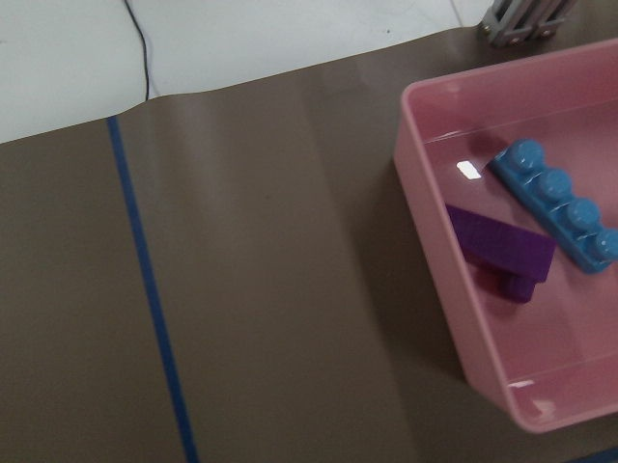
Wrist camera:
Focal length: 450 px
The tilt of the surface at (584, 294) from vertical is 89°.
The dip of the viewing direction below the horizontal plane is 81°.
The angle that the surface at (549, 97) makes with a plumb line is 11°.
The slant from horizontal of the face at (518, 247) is 4°.
